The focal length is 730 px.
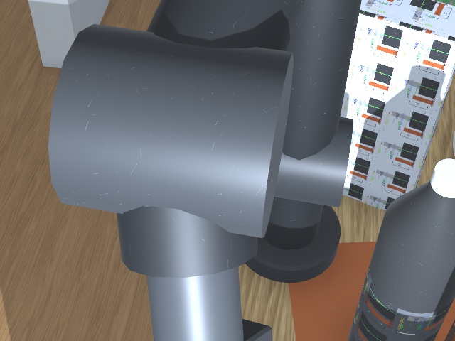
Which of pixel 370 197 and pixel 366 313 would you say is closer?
pixel 366 313

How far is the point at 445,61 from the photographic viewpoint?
770 millimetres

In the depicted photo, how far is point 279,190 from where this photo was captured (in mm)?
790

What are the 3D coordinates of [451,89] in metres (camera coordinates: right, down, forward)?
(0.350, -0.126, 1.136)

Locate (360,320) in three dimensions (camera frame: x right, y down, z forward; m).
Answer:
(0.142, 0.159, 0.773)

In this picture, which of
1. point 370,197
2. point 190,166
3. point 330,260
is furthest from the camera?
point 370,197

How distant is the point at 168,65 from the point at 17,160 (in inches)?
66.63

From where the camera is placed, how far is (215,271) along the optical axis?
377mm

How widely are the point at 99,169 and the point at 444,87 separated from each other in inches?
21.06

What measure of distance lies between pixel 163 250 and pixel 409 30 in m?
0.49

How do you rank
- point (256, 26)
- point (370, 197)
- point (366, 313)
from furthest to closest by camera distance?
point (370, 197), point (366, 313), point (256, 26)

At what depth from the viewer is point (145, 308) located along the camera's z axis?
166.9 cm

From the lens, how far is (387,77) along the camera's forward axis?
0.82m

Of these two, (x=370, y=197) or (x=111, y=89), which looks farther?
(x=370, y=197)

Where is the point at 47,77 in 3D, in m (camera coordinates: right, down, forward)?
(-0.541, -0.281, 2.183)

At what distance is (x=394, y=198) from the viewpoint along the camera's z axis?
3.118 ft

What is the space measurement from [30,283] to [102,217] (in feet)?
0.81

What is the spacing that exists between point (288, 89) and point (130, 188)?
0.349 feet

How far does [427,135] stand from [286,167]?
193mm

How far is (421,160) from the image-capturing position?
88.3 cm

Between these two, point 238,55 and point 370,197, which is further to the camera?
point 370,197

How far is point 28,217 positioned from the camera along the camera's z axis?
6.026 feet

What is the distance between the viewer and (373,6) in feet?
2.57
